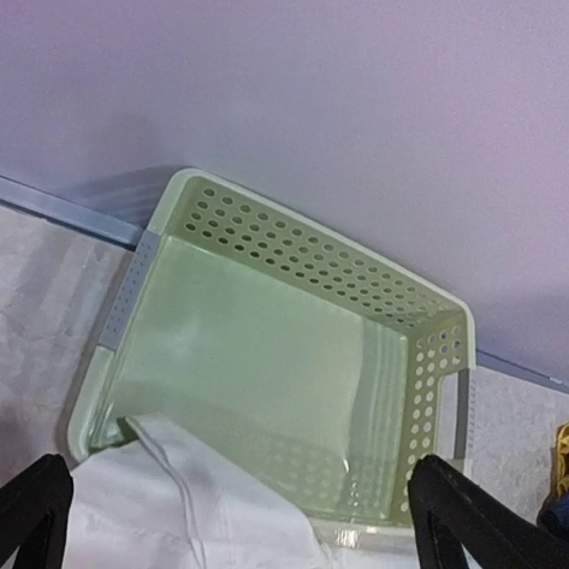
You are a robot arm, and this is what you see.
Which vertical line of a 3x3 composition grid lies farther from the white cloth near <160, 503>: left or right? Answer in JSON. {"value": "right"}
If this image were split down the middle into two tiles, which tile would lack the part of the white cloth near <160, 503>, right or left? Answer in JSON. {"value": "right"}
